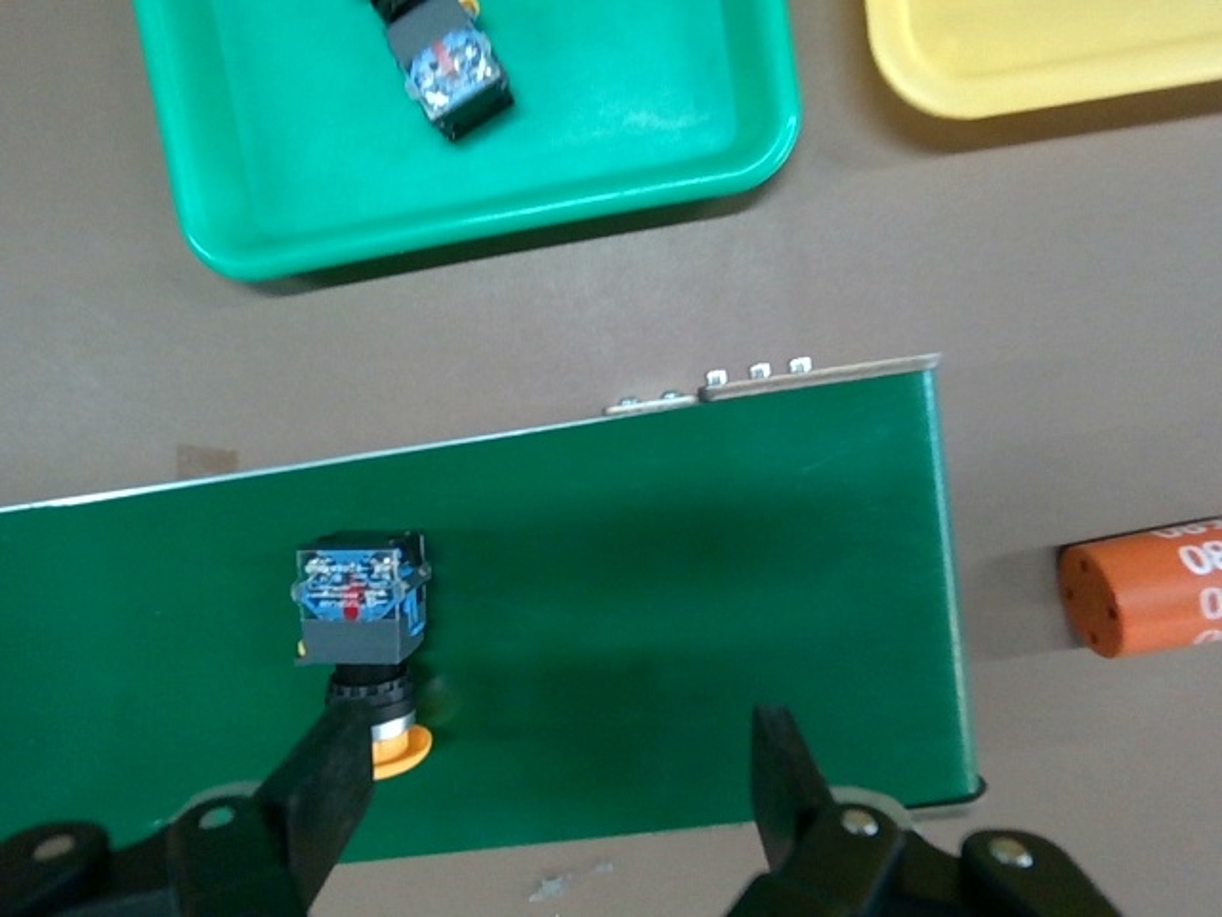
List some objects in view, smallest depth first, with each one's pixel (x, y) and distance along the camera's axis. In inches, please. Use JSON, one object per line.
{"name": "green plastic tray", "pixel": [613, 602], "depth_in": 10.1}
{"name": "orange cylindrical container", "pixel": [1148, 591], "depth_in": 10.8}
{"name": "yellow plastic tray", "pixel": [946, 58], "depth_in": 11.5}
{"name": "green plastic tray", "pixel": [293, 138], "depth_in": 12.5}

